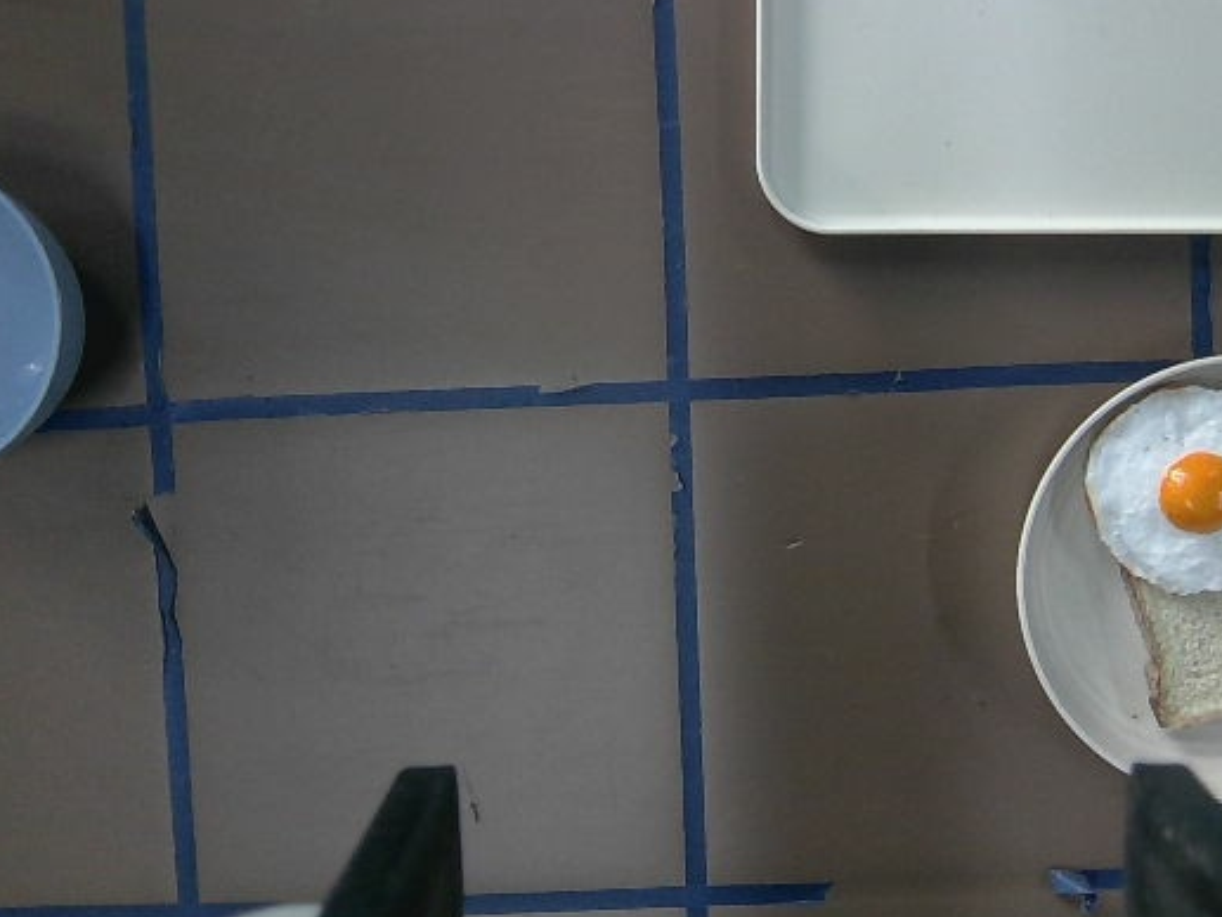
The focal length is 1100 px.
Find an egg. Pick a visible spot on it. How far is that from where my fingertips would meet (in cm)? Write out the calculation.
Where the fingertips would meet: pixel (784, 794), depth ≈ 16.0 cm
Egg: pixel (1194, 466), depth ≈ 46.9 cm
Ahead = object depth - fingertip depth = 46.9 - 16.0 = 30.9 cm
Right of the fingertips ≈ 20.0 cm
Down from the fingertips ≈ -3.0 cm
Straight-line distance = √(ahead² + right² + down²) = √(30.9² + 20.0² + (-3.0)²) = 36.9 cm
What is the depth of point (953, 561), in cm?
50.4
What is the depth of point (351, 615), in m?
0.508
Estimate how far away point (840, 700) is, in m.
0.508
